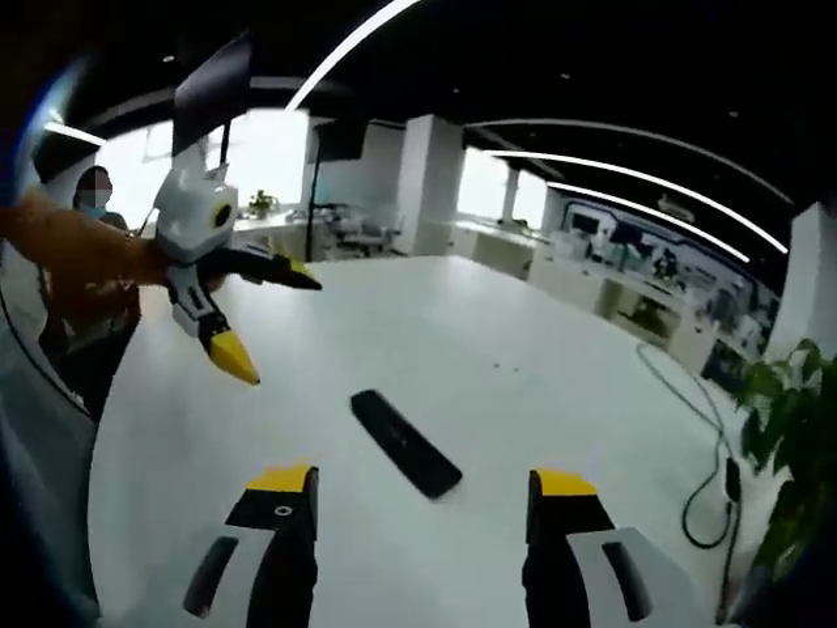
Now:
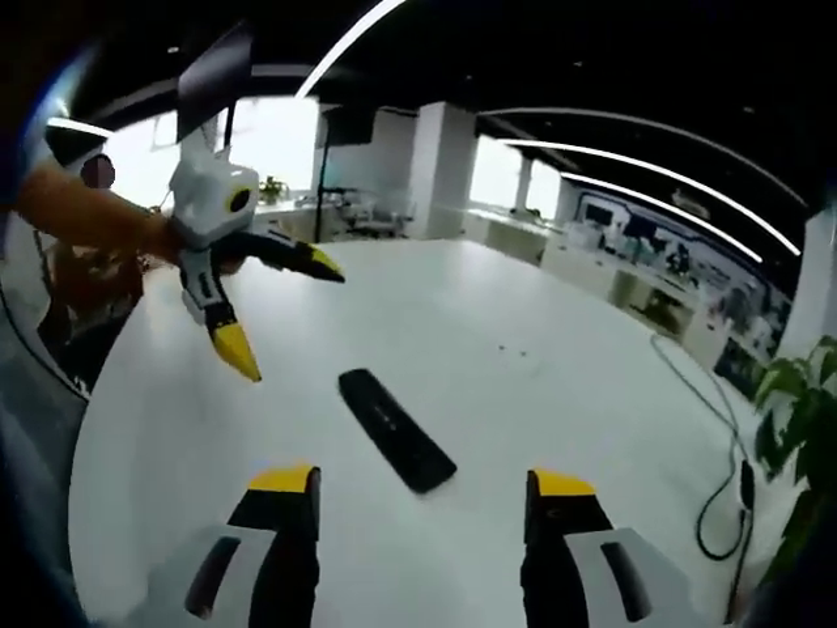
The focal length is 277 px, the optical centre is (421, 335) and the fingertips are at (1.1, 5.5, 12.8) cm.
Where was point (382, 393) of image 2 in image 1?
[391, 411]
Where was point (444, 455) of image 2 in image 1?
[449, 464]
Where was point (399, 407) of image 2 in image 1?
[406, 422]
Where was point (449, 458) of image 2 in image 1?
[454, 466]
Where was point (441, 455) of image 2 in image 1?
[446, 463]
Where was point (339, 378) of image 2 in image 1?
[351, 399]
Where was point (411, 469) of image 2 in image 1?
[419, 477]
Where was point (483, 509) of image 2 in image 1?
[488, 514]
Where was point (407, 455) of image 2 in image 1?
[415, 465]
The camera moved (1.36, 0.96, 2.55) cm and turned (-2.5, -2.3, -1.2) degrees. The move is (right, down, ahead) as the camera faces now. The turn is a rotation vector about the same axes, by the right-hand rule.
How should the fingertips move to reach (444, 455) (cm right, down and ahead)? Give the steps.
In image 1: (449, 464)
Lens distortion: too large to triangulate
Depth ≈ 20.9 cm
Right of the camera ≈ 1.9 cm
Down from the camera ≈ 9.7 cm
Offset = (right, down, depth) - fingertips = (1.9, 9.7, 20.9) - (1.1, 5.5, 12.8) = (0.8, 4.2, 8.1) cm
Would closing now pinch that exact spot? no
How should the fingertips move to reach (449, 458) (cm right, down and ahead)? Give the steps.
In image 1: (454, 466)
Lens distortion: too large to triangulate
Depth ≈ 21.2 cm
Right of the camera ≈ 2.3 cm
Down from the camera ≈ 10.1 cm
Offset = (right, down, depth) - fingertips = (2.3, 10.1, 21.2) - (1.1, 5.5, 12.8) = (1.2, 4.6, 8.4) cm
Would closing now pinch that exact spot? no
